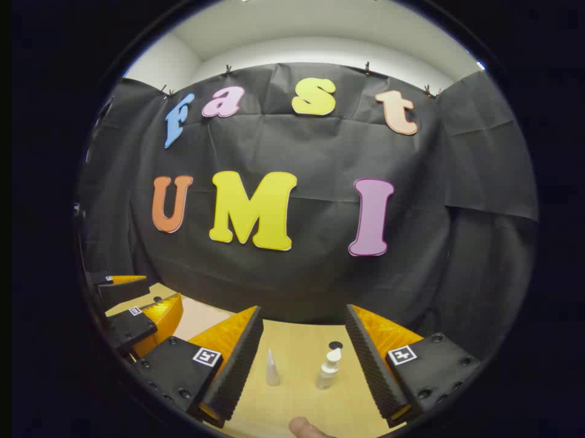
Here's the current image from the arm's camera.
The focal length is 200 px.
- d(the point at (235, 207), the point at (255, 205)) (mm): 84
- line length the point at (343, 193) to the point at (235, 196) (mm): 410
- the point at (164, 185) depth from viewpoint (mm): 851
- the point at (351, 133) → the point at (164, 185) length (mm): 911
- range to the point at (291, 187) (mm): 728
